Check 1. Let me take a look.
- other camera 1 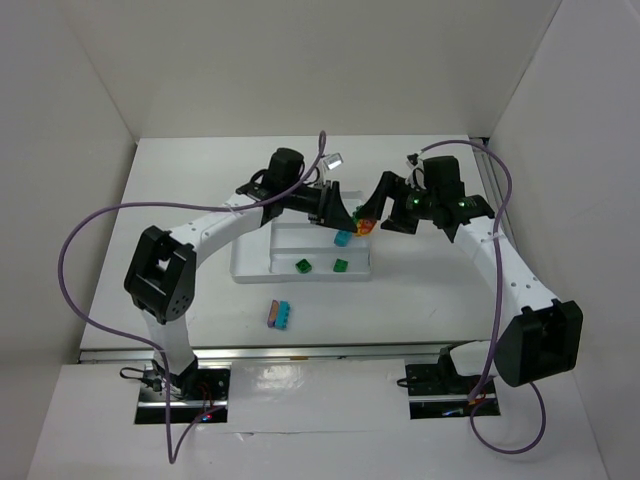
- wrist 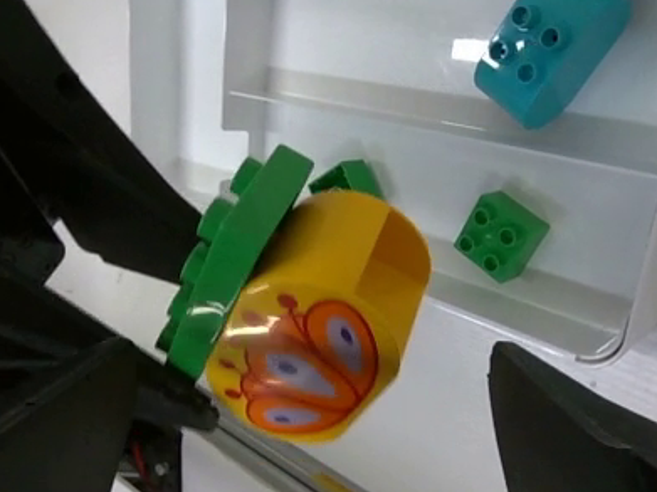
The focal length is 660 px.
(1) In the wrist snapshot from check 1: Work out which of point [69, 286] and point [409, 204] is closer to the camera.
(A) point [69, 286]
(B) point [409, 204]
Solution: (B)
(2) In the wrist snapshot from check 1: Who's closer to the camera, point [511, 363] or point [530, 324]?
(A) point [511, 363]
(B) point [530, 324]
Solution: (A)
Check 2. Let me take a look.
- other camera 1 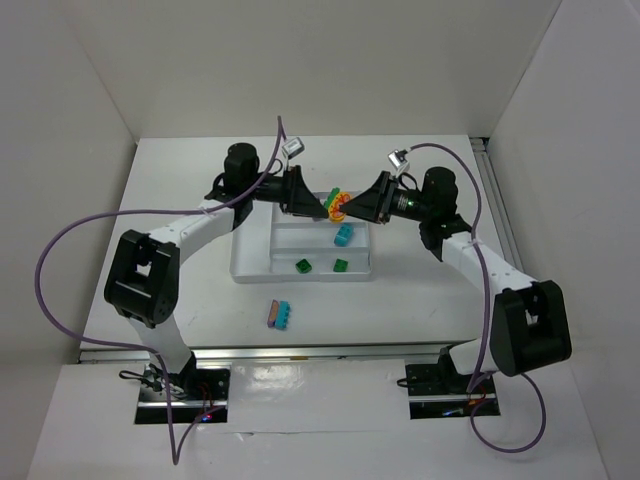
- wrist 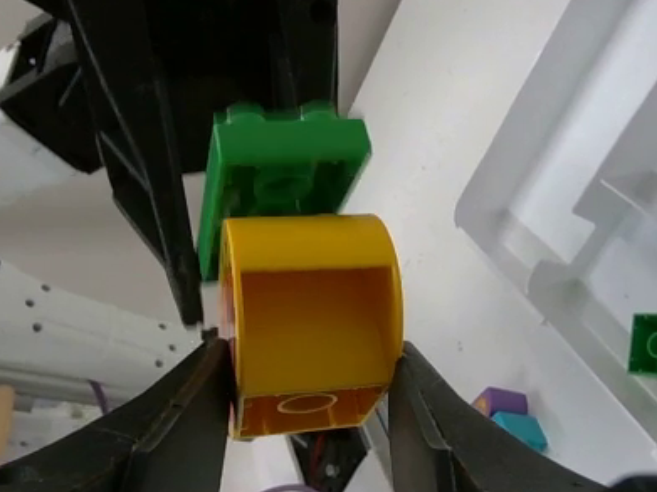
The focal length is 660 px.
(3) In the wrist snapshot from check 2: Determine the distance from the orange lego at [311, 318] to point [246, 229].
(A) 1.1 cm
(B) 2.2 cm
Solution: (B)
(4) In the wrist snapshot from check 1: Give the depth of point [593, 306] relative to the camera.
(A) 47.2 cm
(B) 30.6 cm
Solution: (B)
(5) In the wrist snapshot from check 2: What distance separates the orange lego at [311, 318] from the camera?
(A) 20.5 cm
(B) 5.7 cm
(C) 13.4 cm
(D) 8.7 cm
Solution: (C)
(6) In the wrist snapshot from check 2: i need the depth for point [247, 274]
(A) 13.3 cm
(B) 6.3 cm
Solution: (A)
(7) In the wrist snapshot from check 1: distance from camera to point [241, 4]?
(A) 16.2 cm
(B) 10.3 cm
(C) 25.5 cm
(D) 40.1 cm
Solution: (D)
